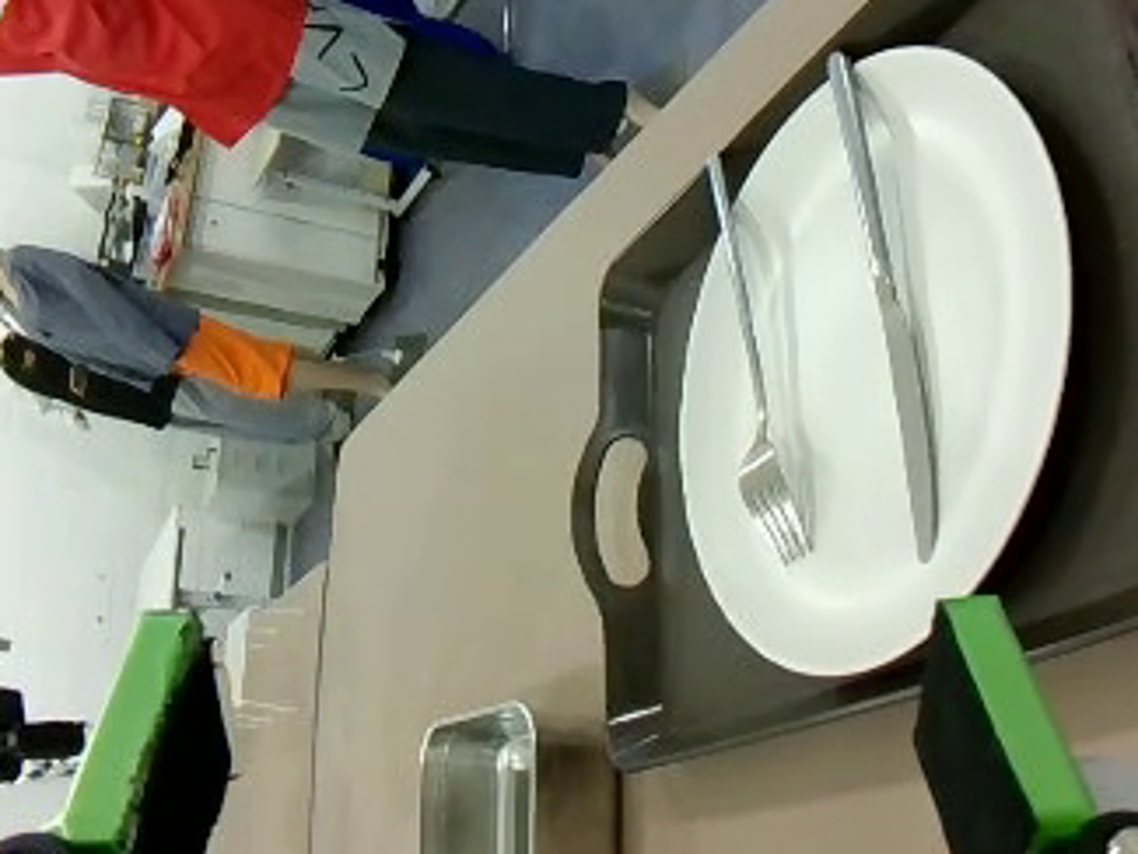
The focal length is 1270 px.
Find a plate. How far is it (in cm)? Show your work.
Position in the image: (968, 190)
Opposite edges: (806, 673), (944, 51)
Size in pixels = sqrt((944 - 806)**2 + (673 - 51)**2) = 637 px
Actual size ~ 25.4 cm
Distance = focal length * actual size / size in pixels = 1270 * 25.4 / 637 = 50.6 cm
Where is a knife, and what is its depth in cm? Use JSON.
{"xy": [908, 376], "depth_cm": 47.7}
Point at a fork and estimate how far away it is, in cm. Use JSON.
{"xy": [768, 491], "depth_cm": 54.4}
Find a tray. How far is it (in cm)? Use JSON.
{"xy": [1125, 540], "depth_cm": 37.9}
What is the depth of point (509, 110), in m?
2.783
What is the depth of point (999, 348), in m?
0.436
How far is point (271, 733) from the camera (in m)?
2.253
